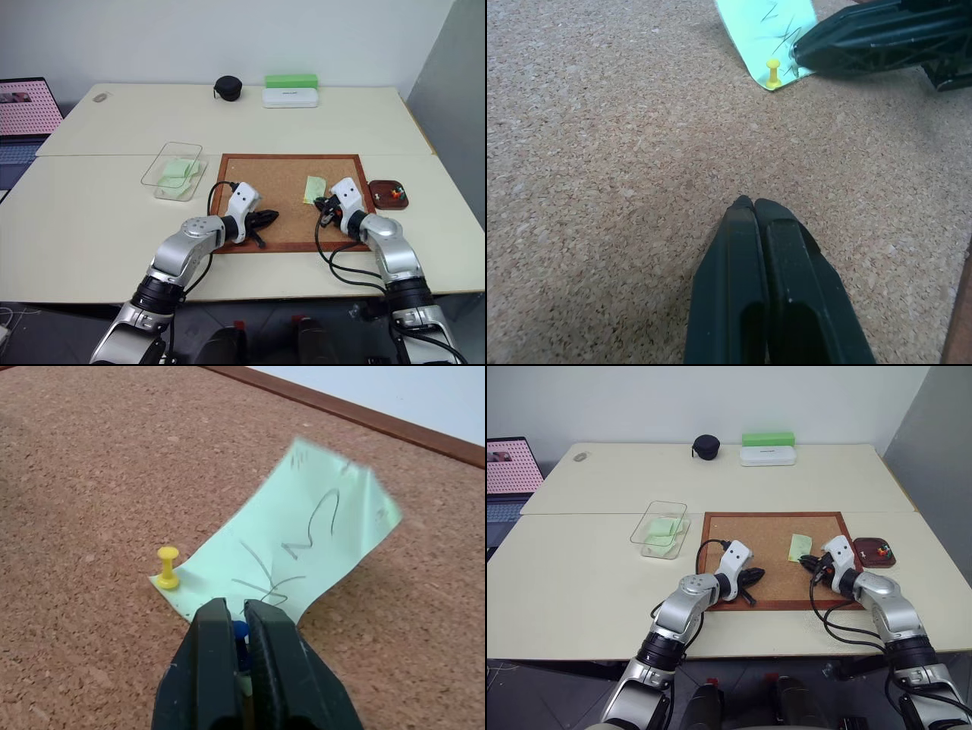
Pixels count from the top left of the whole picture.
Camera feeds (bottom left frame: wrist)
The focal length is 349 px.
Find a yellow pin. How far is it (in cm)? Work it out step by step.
Position in the image: (167, 566)
Edge pixels: (167, 547), (167, 589)
Size in pixels = 589 - 547 = 42 px
Actual size ≈ 1.4 cm
Depth = focal length · actual size / size in pixels = 349 · 1.4 / 42 = 11.6 cm
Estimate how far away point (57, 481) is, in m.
0.153
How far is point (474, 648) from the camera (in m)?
0.106
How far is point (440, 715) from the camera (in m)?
0.092
